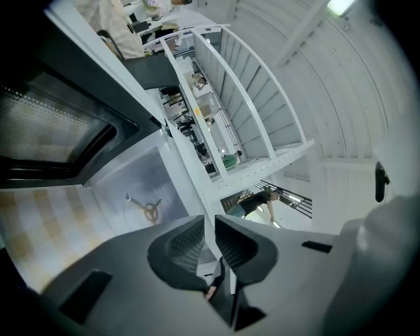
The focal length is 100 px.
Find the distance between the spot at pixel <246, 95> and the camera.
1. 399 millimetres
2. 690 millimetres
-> 2
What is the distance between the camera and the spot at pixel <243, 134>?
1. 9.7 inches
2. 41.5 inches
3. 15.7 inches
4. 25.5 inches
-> 2
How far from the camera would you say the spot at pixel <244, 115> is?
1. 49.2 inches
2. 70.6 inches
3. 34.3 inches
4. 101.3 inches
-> 3
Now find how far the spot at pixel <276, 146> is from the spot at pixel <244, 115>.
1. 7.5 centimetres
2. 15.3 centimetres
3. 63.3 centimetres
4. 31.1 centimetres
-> 3
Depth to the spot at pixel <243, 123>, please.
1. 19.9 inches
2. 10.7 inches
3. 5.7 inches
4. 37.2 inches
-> 4
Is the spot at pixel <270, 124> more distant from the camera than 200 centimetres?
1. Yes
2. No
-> 2
